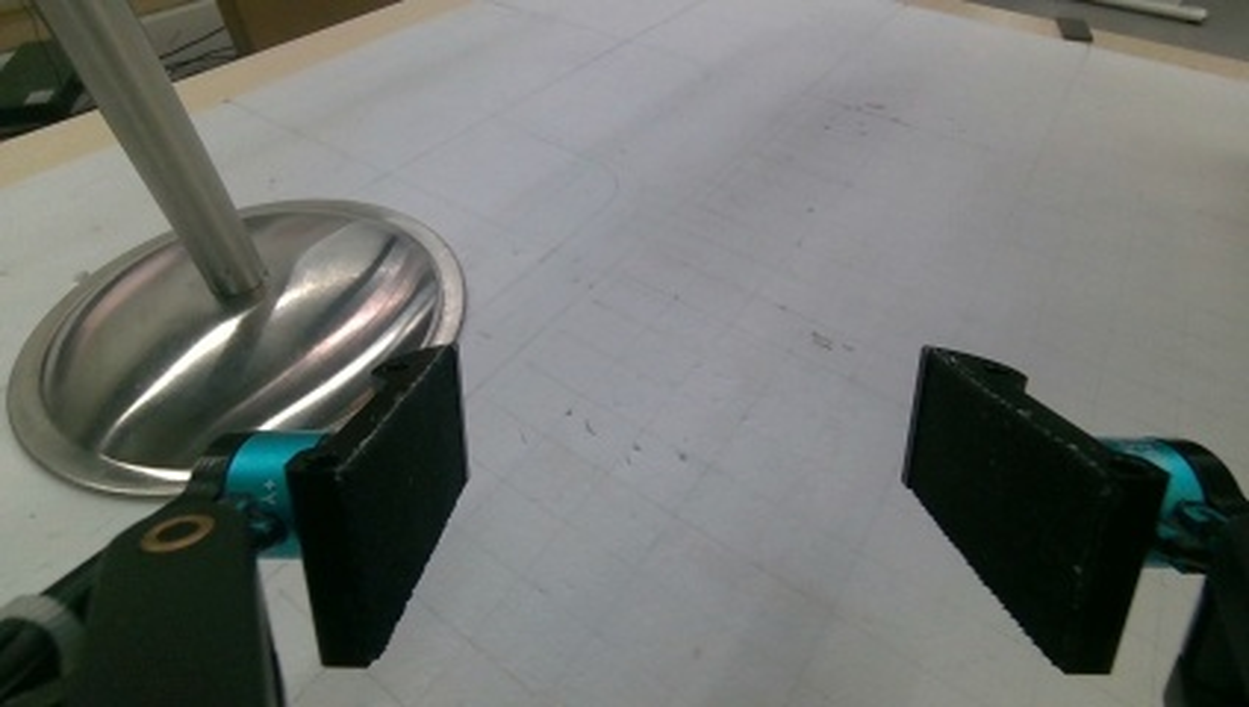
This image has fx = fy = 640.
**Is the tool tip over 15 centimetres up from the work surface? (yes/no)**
No

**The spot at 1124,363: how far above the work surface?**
0.0 centimetres

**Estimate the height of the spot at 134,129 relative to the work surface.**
7.9 centimetres

